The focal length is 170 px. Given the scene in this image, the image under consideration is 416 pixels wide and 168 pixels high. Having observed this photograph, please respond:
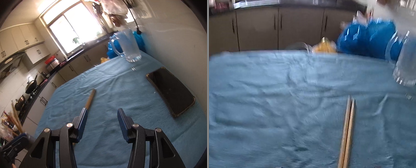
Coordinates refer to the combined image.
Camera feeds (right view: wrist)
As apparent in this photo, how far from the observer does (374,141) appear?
0.267 m

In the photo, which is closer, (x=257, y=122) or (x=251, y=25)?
(x=257, y=122)

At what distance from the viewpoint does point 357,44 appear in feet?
2.469

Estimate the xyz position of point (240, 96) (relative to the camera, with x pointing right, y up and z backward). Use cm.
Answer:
(-15.5, -2.0, -34.6)

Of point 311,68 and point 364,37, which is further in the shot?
point 364,37

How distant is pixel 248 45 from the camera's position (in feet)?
4.771

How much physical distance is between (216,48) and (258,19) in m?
0.497

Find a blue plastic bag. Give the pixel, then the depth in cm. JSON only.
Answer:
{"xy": [366, 37], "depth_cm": 73.1}

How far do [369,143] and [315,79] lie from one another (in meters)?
0.211

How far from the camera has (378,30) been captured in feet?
2.190

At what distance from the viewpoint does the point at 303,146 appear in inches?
9.87

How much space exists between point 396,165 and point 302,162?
0.506 feet

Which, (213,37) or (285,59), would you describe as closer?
(285,59)

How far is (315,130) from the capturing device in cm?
28.0

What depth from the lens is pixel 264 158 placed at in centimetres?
22.5

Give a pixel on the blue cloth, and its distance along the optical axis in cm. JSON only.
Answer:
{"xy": [252, 112], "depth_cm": 30.7}

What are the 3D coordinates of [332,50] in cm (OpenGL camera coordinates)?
(9.8, 18.0, -87.1)

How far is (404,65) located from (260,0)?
65.78 inches

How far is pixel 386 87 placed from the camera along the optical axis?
0.426 m
